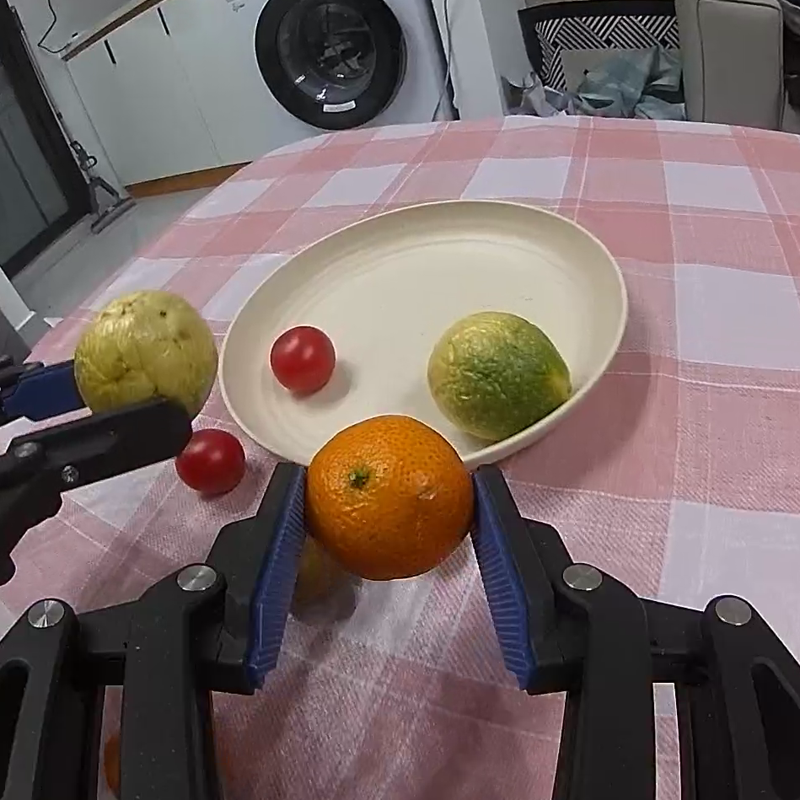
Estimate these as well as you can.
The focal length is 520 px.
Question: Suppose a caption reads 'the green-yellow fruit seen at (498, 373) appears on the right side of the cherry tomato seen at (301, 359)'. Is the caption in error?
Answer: no

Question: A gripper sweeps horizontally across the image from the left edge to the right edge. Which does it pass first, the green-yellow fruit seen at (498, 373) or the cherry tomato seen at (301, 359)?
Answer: the cherry tomato

